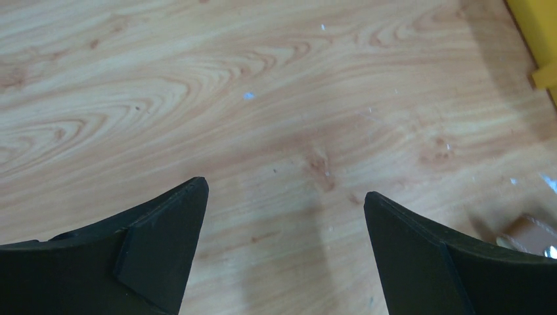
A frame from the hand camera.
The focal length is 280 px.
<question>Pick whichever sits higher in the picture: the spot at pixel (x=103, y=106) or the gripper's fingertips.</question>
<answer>The spot at pixel (x=103, y=106)</answer>
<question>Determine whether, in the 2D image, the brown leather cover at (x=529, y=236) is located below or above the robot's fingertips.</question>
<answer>Below</answer>
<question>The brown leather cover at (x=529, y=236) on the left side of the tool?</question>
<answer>No</answer>
